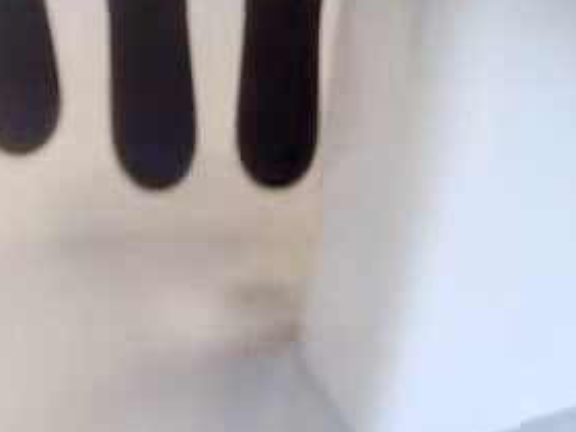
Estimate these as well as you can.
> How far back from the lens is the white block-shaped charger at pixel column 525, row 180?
8.5 centimetres
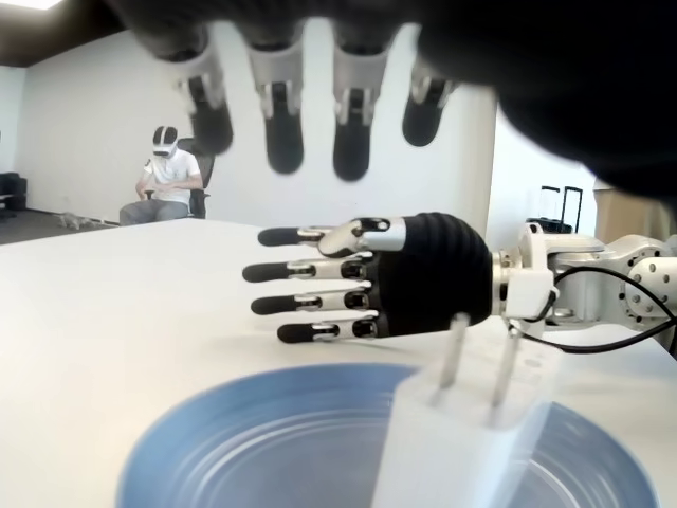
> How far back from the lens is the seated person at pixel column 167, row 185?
283.1 centimetres
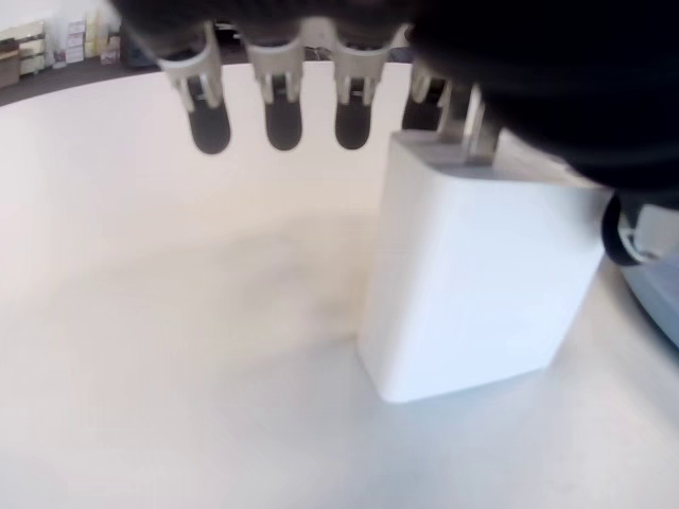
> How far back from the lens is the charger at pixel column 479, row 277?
9.0 centimetres
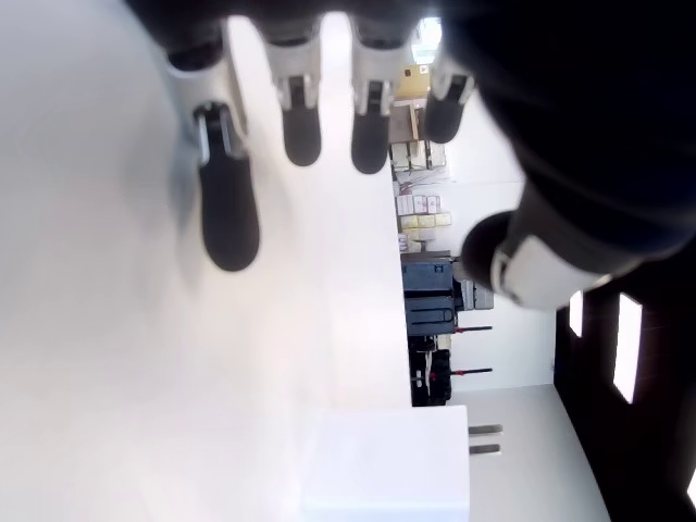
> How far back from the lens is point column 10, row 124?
5.2 centimetres
